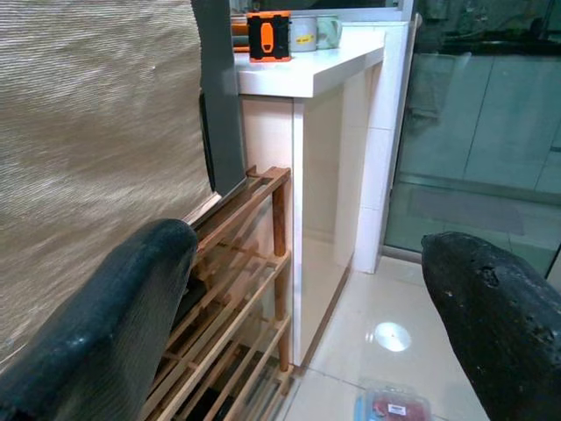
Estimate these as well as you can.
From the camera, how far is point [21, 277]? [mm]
249 mm.

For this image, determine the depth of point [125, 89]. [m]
0.295 m.

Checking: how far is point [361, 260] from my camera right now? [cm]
119.4 cm.

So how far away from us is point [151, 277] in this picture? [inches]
2.8 in.

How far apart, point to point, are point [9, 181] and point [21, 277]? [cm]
7.0 cm.

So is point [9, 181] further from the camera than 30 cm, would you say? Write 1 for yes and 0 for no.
0

